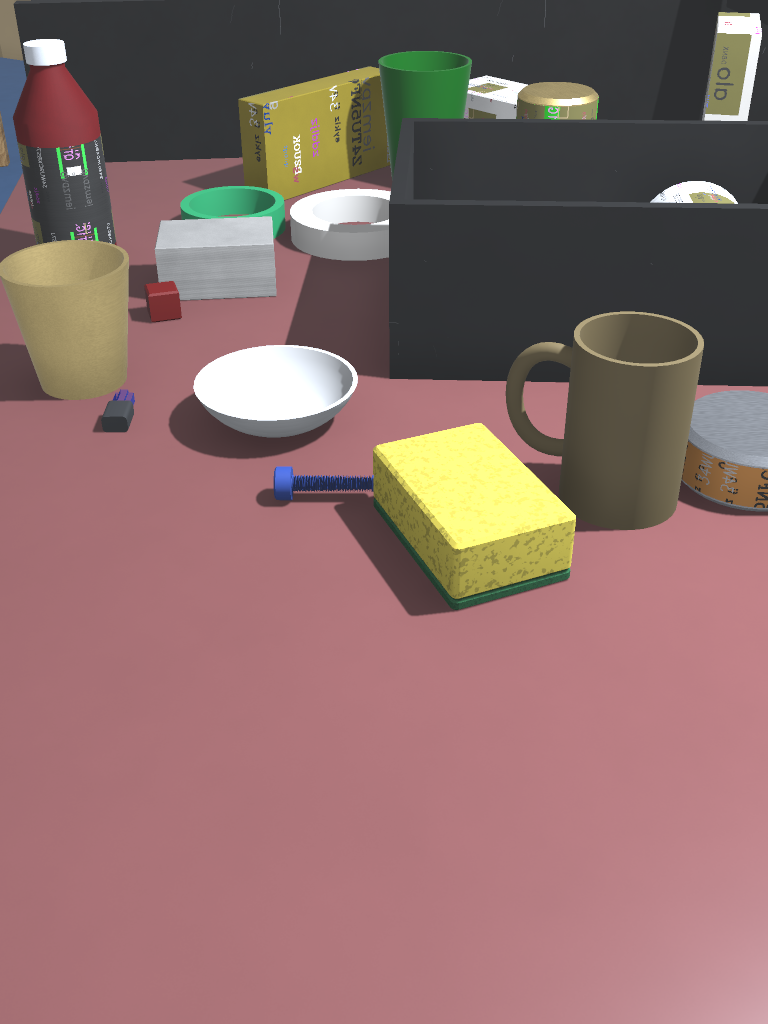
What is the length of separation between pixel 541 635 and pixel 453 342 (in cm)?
26.8

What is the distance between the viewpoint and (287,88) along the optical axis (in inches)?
41.18

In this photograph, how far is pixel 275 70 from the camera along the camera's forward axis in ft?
4.14

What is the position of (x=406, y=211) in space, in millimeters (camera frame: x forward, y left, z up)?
(688, -14, 185)

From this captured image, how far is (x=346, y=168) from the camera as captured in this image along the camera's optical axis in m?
1.10

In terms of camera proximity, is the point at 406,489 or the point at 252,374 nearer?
the point at 406,489

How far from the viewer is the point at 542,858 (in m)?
0.42

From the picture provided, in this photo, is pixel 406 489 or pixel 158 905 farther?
pixel 406 489

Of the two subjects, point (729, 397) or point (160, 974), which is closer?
point (160, 974)

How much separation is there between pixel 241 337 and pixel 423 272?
0.16 m

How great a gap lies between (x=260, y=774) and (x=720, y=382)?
0.44 metres

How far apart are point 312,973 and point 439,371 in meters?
0.45

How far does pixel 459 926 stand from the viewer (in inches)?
15.71

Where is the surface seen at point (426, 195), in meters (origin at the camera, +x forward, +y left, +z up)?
(0.875, -0.033, 0.248)

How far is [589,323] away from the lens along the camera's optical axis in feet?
1.95

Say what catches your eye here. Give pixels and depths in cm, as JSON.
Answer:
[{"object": "mug", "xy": [618, 415], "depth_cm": 56.7}]

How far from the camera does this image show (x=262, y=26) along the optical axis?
1234 millimetres

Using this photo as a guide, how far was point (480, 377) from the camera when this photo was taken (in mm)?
749
